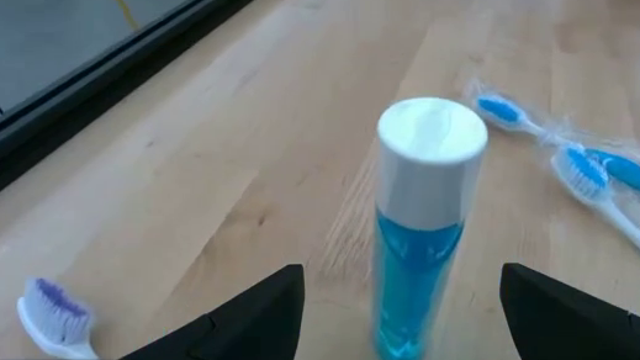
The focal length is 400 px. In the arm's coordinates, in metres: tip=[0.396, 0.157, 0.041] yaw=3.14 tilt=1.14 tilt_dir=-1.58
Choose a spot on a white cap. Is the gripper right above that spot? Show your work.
White cap: at (429, 167)
Going straight down, the gripper lands at: (400, 276)
Offset right in the image ≈ 0.002 m
Offset up in the image ≈ -0.005 m (measured in the arm's xy plane; from this camera angle, the point appears above the landing spot)
Image right, in the arm's axes = (cos(yaw), sin(yaw)) = (cos(3.14), sin(3.14)) = (-1.000, 0.002)
Image up, in the arm's axes = (-sin(yaw), cos(yaw)) = (-0.002, -1.000)
Move = offset right × image right + offset up × image up = 0.002 × (-1.000, 0.002) + (-0.005) × (-0.002, -1.000) = (-0.002, 0.005) m
Goal = tip + move = (0.396, 0.157) + (-0.002, 0.005) = (0.394, 0.162) m
Distance to move = √((-0.002)² + 0.005²) = 0.005 m
Lined up (within 0.02 m)? 0.005 < 0.02, so yes
